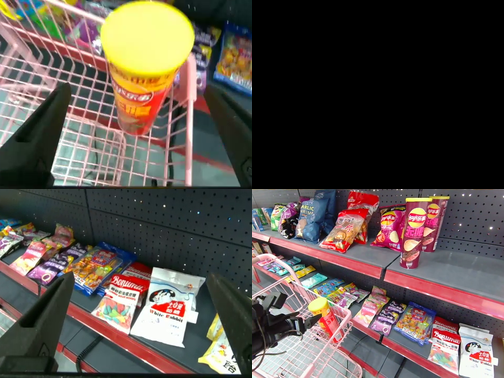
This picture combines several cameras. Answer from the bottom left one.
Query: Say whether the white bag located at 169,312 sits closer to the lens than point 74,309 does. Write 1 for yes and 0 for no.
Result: 1
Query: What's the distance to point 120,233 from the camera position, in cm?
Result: Approximately 63.7 centimeters
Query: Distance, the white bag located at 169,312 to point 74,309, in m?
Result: Approximately 0.288 meters
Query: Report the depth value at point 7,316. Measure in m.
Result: Approximately 1.029 meters
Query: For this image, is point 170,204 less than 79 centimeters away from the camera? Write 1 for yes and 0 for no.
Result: 1
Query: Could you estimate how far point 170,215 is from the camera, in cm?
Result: Approximately 50.1 centimeters
